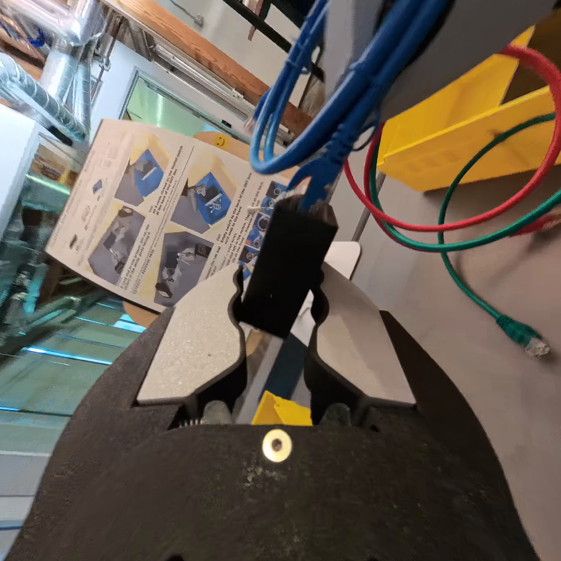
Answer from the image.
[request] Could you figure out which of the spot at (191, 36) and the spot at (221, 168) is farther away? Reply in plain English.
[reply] Given the spot at (191, 36) and the spot at (221, 168), the farther one from the lens is the spot at (191, 36).
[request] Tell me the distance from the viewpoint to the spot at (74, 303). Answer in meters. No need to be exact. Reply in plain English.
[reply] The spot at (74, 303) sits 5.0 m from the camera.
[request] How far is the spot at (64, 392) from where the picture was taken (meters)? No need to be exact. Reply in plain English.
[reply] From the lens, the spot at (64, 392) is about 3.6 m away.
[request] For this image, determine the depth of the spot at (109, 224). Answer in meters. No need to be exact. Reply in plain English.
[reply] The spot at (109, 224) has a depth from the camera of 0.4 m.
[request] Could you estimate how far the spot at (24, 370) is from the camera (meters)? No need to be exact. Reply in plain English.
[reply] Along the camera's viewing axis, the spot at (24, 370) is 3.7 m out.
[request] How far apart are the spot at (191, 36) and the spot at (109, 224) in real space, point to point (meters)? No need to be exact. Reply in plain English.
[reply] Going straight from the spot at (191, 36) to the spot at (109, 224) covers 2.9 m.
